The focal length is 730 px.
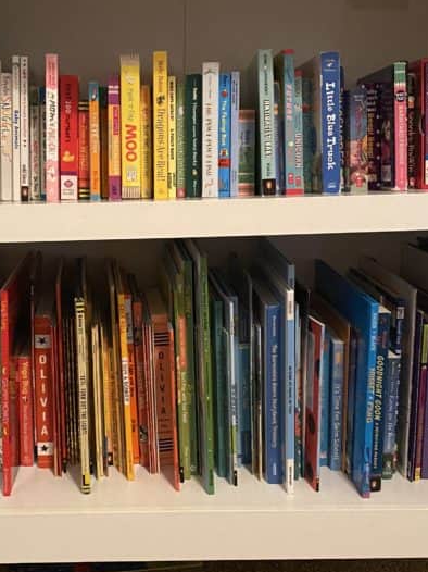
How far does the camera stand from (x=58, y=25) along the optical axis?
1.20m

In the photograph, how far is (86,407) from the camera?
991mm

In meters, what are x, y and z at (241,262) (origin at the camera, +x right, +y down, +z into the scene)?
(0.05, -0.04, 1.27)

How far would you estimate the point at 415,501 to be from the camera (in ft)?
3.28

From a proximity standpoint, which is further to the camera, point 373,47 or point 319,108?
point 373,47

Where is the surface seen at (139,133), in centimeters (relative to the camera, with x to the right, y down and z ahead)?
(-10, -20, 96)

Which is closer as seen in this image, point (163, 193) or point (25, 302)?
point (163, 193)

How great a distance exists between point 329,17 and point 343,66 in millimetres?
84

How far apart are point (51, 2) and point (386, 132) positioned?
585 mm

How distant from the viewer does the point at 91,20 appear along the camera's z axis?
1.20 metres

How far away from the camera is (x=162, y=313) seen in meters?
1.06

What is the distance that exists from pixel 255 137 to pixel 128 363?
36cm

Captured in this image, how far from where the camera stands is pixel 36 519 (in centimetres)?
93

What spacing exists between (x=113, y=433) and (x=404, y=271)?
1.94 feet

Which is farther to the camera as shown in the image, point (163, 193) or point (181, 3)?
point (181, 3)

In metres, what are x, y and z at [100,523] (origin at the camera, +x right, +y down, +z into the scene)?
(-0.15, 0.31, 0.94)

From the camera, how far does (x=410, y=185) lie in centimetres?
104

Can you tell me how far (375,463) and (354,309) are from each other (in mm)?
218

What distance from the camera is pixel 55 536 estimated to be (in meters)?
0.93

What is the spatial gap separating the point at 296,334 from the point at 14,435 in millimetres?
433

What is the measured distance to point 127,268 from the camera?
1.31 metres
